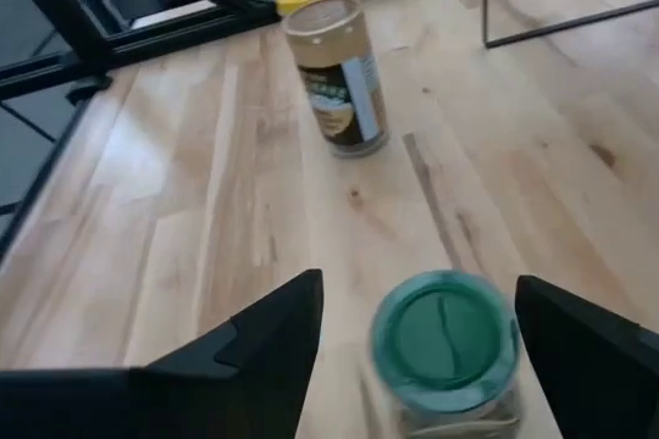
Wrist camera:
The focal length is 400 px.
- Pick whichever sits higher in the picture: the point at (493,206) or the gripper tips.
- The point at (493,206).
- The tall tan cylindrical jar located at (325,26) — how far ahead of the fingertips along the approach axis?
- Roughly 0.212 meters.
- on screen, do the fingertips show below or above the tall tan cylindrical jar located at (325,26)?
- Below.
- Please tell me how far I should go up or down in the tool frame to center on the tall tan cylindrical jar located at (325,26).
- 0.088 meters up.
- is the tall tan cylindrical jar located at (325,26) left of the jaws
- Yes.
